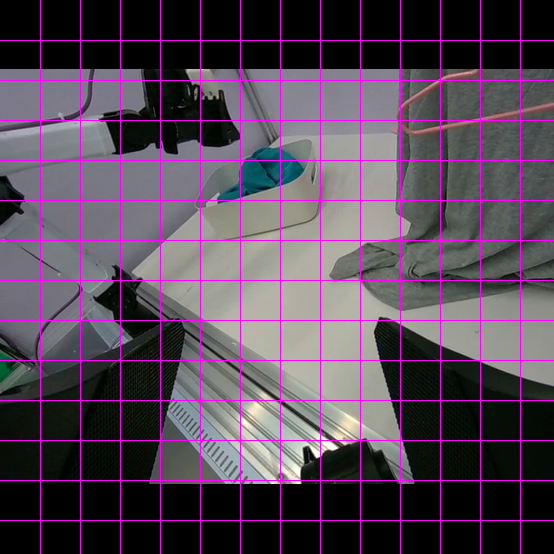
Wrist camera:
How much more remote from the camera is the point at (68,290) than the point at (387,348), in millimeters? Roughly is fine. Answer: 781
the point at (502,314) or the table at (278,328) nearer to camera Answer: point at (502,314)
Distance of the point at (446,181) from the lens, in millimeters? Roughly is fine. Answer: 439
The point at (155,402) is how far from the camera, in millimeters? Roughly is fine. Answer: 117
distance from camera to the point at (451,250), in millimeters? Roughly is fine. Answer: 485
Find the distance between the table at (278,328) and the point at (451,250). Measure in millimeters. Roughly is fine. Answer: 308
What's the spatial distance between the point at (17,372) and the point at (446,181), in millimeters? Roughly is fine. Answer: 1024
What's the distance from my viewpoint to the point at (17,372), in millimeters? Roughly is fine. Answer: 834
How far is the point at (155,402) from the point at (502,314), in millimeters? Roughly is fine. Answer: 492
